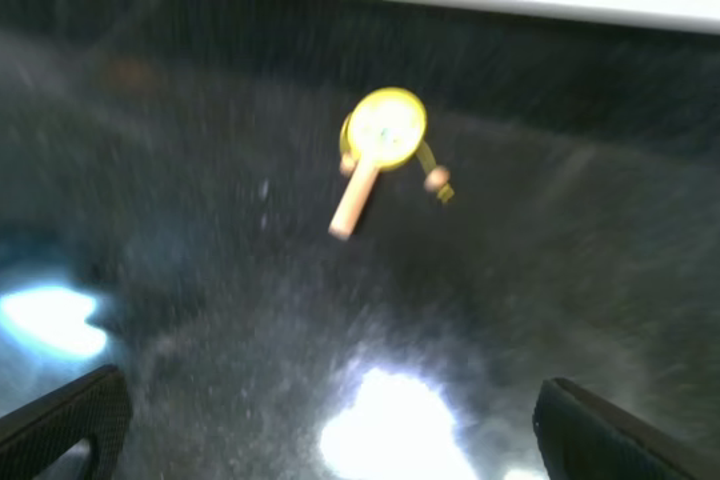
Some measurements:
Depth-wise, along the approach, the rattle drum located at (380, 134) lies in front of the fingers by 23.0 cm.
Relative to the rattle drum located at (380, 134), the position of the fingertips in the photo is lower.
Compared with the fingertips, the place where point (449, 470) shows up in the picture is lower.
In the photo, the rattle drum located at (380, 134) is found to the right of the gripper.
